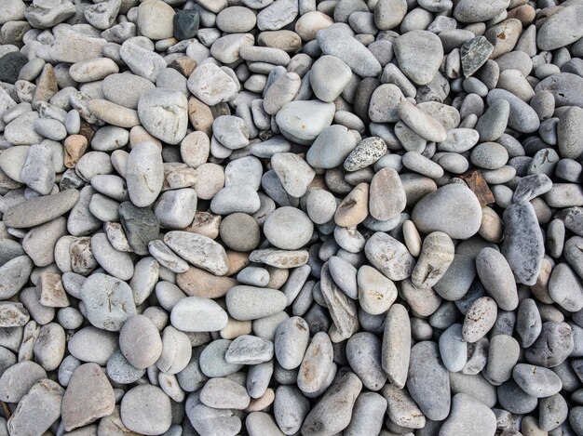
Distance from camera to the pebble @ (525, 241): does it exceed 0.4 m?
yes
Tell me the distance from the camera to the gray pebble @ (428, 381).
0.726 m
Depth ordering question: the spot at pixel (414, 59) in front of the spot at pixel (514, 305) relative to the camera?
no
How far away from the viewer does the spot at pixel (297, 345) sit?
0.733 m
Camera distance of the spot at pixel (517, 170)?
0.812 m
Give the 3D distance separating the spot at pixel (414, 59) and the pebble @ (525, 241).
0.270 m
What is the distance between the spot at pixel (517, 170) and the gray pebble @ (428, 381), measured point to point?
0.279 m
